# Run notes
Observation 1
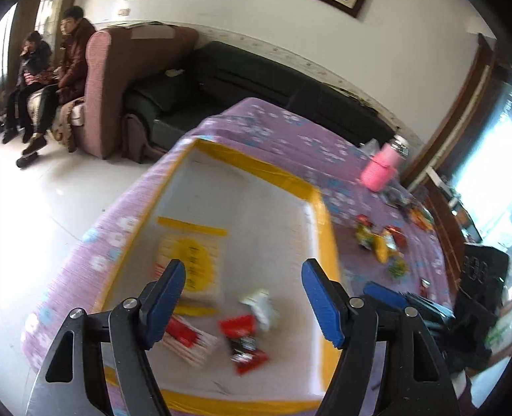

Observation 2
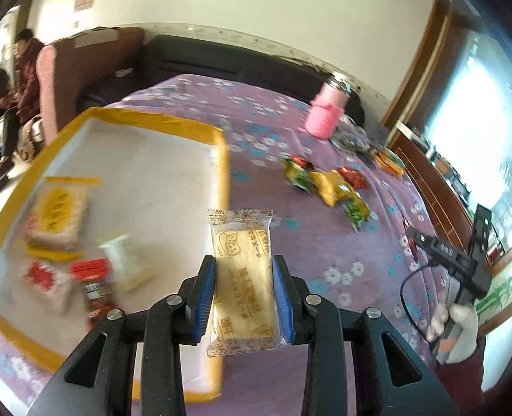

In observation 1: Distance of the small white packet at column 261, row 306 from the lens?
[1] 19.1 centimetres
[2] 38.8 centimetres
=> 1
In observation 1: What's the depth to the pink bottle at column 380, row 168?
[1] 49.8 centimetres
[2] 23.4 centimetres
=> 1
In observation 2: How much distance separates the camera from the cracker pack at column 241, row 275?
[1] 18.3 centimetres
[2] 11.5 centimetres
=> 2
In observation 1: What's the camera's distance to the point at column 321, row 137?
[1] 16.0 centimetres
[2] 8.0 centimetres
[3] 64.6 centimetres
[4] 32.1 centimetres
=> 3
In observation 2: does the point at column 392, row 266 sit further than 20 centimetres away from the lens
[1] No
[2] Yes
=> 2
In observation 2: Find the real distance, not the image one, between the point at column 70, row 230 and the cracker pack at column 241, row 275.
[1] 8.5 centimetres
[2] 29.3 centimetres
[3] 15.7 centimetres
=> 3
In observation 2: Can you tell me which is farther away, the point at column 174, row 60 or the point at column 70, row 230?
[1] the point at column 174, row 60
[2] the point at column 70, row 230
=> 1
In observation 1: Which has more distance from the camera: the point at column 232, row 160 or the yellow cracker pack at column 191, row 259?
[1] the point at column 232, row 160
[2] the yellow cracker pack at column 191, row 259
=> 1
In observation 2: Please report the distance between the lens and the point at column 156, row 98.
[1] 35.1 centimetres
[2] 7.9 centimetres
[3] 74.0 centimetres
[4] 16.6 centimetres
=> 1
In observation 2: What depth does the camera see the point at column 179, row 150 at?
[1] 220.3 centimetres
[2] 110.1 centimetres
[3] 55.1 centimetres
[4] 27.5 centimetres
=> 4
